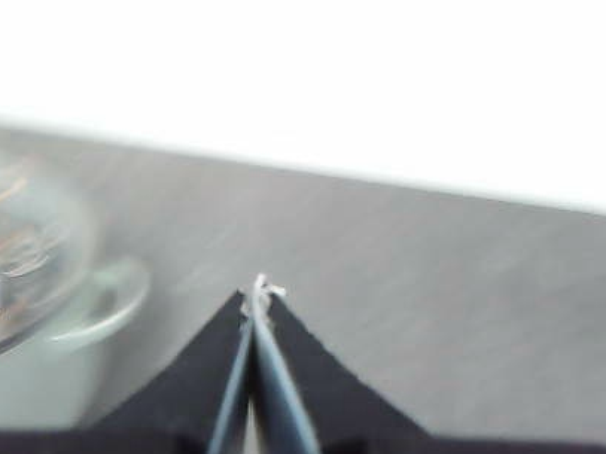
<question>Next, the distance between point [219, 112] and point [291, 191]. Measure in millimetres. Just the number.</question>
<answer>145</answer>
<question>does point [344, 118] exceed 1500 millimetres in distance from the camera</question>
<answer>no</answer>
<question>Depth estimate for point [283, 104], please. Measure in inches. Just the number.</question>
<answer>32.4</answer>
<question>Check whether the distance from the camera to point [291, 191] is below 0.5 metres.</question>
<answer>no</answer>
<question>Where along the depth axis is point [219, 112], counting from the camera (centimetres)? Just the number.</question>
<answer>84.1</answer>
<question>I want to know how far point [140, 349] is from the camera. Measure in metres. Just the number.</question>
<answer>0.569</answer>
